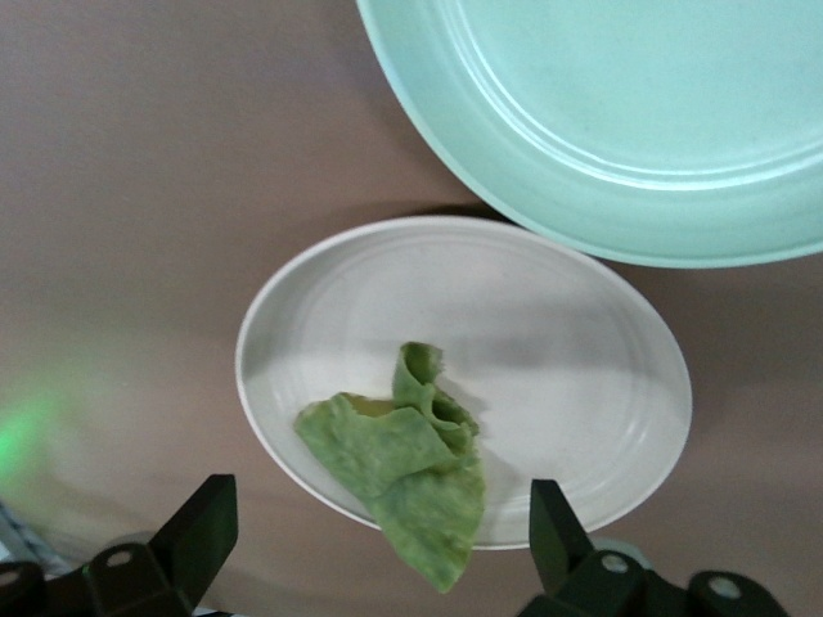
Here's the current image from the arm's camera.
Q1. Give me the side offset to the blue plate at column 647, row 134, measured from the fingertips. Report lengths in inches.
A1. 3.2 inches to the right

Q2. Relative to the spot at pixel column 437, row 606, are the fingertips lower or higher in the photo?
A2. higher

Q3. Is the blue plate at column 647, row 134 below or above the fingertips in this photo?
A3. above

